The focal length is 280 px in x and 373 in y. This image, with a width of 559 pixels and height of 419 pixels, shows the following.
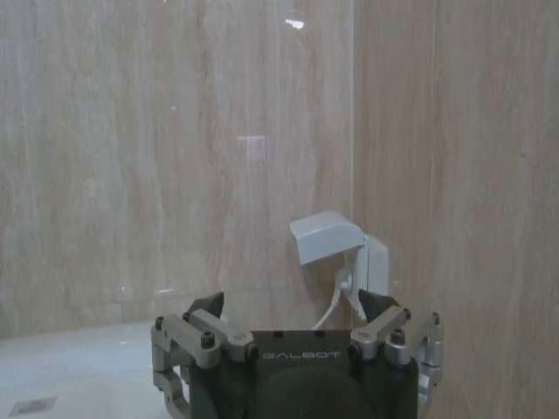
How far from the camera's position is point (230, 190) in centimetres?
52.0

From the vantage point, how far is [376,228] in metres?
0.539

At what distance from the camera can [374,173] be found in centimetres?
54.1

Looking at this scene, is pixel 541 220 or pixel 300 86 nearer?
pixel 541 220

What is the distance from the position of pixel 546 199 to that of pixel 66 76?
0.679 meters

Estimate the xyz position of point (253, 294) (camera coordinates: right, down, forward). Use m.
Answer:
(-0.052, 0.112, 0.524)

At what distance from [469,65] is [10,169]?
704mm

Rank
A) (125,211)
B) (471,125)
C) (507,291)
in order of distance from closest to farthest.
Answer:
(507,291) → (471,125) → (125,211)

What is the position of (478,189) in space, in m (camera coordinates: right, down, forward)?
(0.219, -0.020, 0.312)

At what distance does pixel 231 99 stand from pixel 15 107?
1.209 ft

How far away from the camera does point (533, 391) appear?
260mm

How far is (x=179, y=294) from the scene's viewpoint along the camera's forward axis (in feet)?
1.682

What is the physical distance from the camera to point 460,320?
348 mm

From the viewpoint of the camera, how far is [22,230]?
1.591ft

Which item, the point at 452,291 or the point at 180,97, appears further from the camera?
the point at 180,97

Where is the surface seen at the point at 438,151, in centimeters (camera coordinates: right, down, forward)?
(20.9, -6.2, 37.4)

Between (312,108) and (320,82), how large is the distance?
0.041 m

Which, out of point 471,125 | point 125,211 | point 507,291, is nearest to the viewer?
point 507,291

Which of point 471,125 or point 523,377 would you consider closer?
point 523,377

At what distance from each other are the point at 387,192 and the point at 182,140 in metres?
0.378

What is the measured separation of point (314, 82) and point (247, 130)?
14.3 centimetres

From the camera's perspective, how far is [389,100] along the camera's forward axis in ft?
1.617

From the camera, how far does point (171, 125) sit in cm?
51.1
